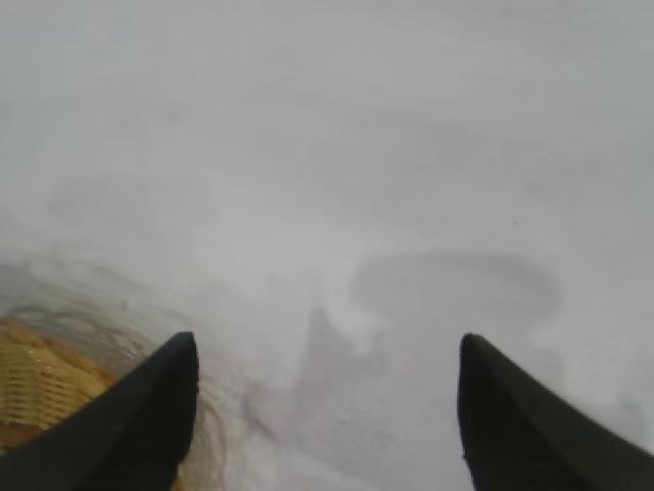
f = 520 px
- Camera distance of the spot at [549, 141]?
- Approx. 234 mm.
- Distance of the spot at [95, 358] relative to the spot at [549, 141]?
- Approx. 234 mm.
- Give me the depth of the spot at [392, 261].
- Approx. 237 mm.
- What's the camera depth reading for the spot at [121, 64]?
- Approx. 296 mm.
- Please report the distance between the lens and the spot at [356, 24].
- Approx. 270 mm.
